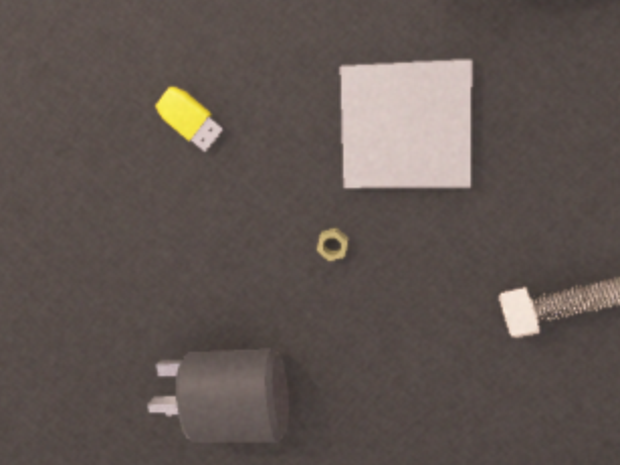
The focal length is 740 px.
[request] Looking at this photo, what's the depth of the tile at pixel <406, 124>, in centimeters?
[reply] 33.0 cm
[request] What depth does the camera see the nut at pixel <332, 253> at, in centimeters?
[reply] 35.5 cm
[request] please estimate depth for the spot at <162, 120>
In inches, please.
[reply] 13.9 in
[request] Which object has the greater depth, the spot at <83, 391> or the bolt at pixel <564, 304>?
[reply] the spot at <83, 391>
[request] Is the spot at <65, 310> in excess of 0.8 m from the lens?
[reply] no
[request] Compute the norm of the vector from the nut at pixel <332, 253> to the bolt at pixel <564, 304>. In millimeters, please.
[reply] 101 mm
